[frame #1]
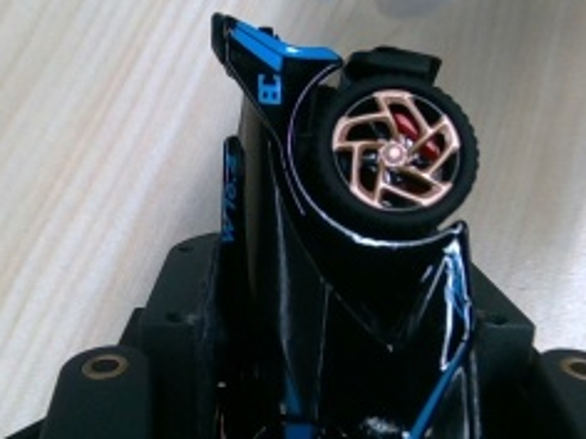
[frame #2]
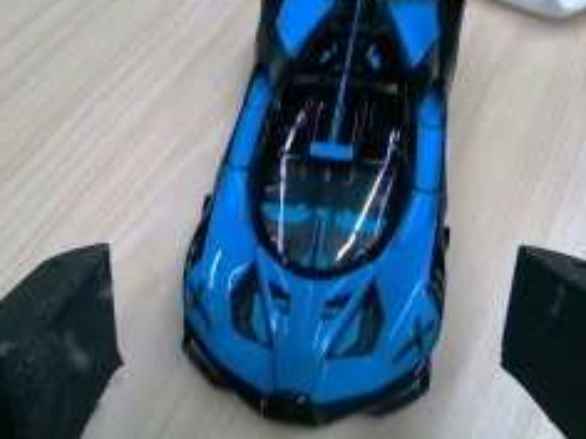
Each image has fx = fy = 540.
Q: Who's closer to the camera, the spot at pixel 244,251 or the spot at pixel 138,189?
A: The spot at pixel 244,251.
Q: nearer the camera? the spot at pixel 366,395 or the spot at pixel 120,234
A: Should be the spot at pixel 366,395.
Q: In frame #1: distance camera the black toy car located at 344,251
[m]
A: About 0.073 meters from the camera.
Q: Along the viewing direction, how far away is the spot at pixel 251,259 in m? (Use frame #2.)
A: I'd estimate 0.142 meters.
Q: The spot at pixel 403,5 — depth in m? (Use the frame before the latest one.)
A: The spot at pixel 403,5 sits about 0.160 meters away.
